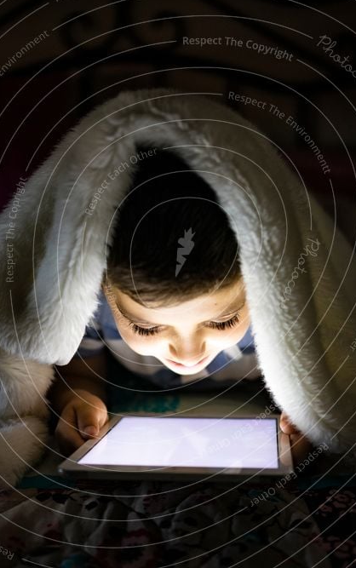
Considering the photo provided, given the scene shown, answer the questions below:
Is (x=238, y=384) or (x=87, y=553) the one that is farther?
(x=238, y=384)

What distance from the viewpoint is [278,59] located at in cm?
54

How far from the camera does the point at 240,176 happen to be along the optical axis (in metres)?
0.48

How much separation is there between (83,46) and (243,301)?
0.96 feet

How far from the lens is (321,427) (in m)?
0.53

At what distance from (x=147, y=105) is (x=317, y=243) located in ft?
0.65

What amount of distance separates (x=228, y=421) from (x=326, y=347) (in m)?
0.13

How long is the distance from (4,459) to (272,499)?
247 millimetres

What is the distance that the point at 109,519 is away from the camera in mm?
471

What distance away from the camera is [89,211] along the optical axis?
501 millimetres

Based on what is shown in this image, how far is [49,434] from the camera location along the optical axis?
570mm

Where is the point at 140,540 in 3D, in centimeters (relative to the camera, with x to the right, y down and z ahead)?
(-3, 20, 45)

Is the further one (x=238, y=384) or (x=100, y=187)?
(x=238, y=384)

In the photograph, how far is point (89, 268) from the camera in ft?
1.67

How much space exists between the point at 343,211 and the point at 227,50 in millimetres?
195

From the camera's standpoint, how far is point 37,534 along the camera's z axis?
0.47 meters

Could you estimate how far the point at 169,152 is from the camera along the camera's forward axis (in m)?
0.50

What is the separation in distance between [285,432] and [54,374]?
239 mm

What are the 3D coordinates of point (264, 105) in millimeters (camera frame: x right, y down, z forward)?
(85, -176, 550)

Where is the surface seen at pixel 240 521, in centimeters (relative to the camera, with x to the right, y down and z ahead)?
(5, 19, 46)

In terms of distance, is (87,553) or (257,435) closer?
(87,553)
